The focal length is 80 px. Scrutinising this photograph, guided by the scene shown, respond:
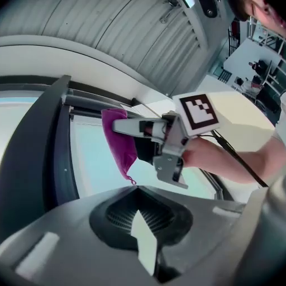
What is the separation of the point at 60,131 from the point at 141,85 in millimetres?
1347

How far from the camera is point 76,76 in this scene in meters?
0.62

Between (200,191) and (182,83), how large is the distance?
2.46m

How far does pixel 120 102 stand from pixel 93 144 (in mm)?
1066

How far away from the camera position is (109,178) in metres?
0.24

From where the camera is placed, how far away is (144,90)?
111.6cm

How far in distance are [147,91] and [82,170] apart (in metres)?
1.22

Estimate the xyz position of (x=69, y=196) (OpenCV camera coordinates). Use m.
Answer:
(-0.111, 0.083, 0.087)

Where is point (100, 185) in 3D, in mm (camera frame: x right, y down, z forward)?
(-118, 122, 205)

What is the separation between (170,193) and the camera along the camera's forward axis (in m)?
0.08

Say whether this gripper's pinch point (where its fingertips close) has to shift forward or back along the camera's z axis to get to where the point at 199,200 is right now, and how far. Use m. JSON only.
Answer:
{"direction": "back", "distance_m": 0.050}

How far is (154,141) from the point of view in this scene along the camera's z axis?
0.13 meters

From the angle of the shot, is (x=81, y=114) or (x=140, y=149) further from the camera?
(x=81, y=114)

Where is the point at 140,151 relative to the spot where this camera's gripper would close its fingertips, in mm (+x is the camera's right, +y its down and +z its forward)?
(-6, -37, 61)

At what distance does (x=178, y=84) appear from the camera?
1.95 meters

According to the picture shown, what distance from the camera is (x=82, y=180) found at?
0.18 meters

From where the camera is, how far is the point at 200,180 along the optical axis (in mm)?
606

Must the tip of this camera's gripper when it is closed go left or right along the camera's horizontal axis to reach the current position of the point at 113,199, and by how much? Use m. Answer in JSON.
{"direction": "left", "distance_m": 0.027}

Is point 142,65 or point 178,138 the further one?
point 142,65

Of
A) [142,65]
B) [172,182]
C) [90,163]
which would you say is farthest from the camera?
[142,65]

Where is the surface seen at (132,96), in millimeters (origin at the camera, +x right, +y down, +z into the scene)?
(-157, -744, 1224)

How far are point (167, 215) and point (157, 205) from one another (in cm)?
1.4

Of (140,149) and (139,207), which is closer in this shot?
(139,207)

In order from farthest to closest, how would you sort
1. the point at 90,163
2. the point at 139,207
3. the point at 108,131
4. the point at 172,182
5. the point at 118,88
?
the point at 118,88 > the point at 90,163 > the point at 108,131 > the point at 172,182 > the point at 139,207

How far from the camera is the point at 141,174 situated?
332 millimetres

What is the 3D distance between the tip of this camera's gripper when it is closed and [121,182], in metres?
0.18

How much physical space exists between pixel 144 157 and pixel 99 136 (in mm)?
283
